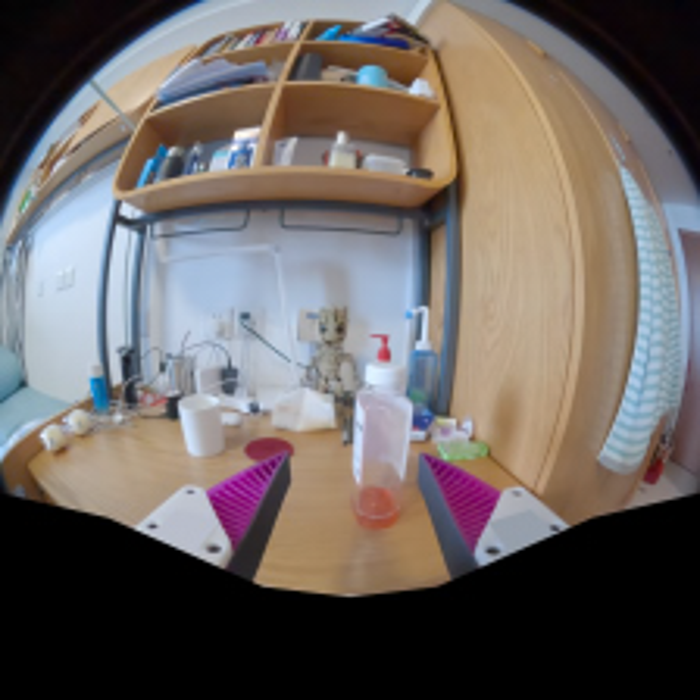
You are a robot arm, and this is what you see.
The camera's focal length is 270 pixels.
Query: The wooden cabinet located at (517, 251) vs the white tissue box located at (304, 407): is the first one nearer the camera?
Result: Yes
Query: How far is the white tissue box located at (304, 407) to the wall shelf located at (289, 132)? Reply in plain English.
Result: My estimate is 739 millimeters.
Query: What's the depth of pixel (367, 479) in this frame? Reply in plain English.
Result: 255 millimeters or so.
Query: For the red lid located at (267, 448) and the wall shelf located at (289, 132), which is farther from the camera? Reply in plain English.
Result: It's the wall shelf.
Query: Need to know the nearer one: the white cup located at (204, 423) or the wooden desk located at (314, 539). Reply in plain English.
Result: Closer: the wooden desk
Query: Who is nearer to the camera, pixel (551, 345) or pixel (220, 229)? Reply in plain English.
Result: That's pixel (551, 345).
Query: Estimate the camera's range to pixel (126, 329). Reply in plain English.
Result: The depth is 616 millimeters.
